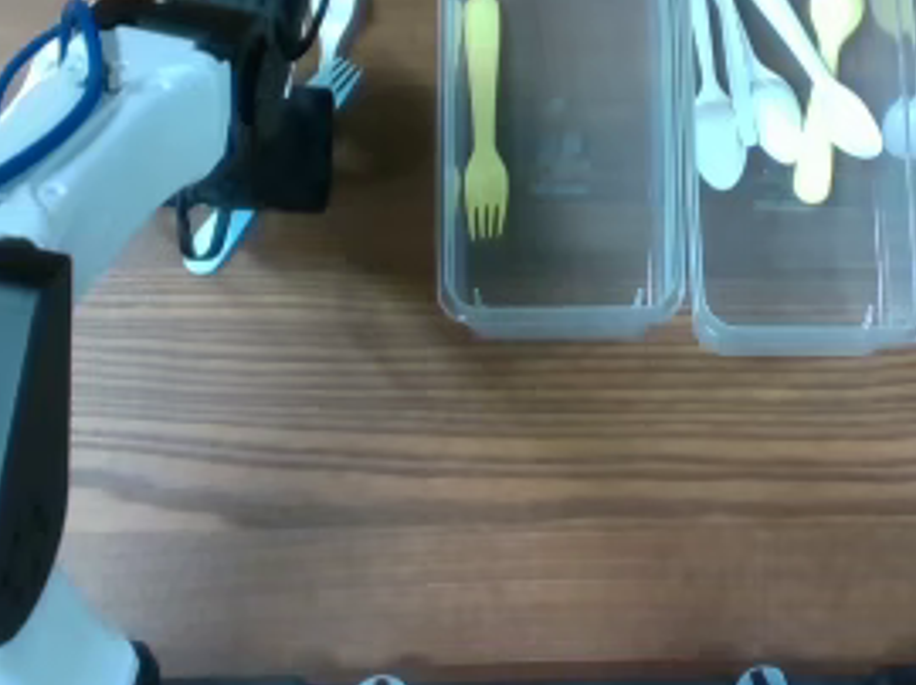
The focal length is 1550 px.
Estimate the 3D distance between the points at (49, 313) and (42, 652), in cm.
19.2
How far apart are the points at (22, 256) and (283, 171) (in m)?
0.365
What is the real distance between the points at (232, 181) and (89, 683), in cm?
25.7
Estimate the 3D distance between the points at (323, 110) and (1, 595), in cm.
40.8
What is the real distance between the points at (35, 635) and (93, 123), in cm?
19.1
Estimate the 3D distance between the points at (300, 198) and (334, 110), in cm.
5.2
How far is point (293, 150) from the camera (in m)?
0.834
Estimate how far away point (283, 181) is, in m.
0.830
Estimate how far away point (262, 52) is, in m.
0.665
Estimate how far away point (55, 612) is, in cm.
59.1
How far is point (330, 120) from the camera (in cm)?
83.8
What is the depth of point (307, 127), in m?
0.837
